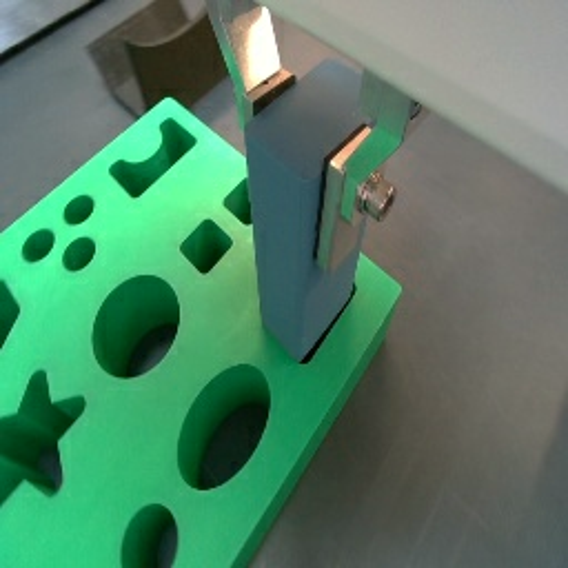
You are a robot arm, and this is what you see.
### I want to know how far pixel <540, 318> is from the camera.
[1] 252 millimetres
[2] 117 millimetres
[1] 252 millimetres

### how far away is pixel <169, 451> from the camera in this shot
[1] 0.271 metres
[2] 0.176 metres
[2] 0.176 metres

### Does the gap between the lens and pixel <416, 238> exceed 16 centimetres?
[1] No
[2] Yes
[2] Yes

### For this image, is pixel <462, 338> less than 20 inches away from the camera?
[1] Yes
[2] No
[1] Yes

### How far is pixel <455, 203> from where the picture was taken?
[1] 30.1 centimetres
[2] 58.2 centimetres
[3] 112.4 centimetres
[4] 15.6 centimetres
[1] 30.1 centimetres

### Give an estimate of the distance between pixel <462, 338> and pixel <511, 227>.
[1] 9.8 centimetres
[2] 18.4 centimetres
[1] 9.8 centimetres

